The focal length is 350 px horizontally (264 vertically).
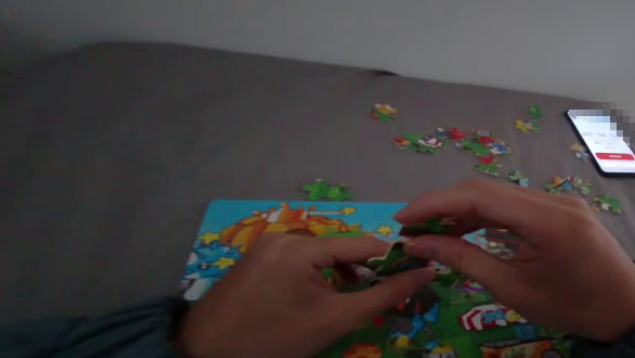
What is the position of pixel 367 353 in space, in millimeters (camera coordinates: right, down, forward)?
(29, 150, 225)

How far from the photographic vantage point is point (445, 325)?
0.767ft

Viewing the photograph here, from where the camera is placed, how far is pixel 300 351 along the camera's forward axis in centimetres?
17.0

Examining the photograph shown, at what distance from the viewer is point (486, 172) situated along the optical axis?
35.0 centimetres

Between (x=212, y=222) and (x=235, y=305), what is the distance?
0.140 m

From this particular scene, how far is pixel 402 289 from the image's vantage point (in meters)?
0.183

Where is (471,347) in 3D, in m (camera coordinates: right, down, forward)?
(0.100, 0.160, 0.220)

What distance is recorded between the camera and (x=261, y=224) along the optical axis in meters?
0.304

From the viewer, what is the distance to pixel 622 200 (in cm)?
31.8

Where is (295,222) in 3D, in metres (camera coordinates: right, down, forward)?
(-0.015, 0.046, 0.307)

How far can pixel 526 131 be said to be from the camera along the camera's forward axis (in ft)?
1.320

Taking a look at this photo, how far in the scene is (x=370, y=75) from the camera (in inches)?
18.48

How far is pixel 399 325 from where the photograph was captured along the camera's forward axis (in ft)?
0.776
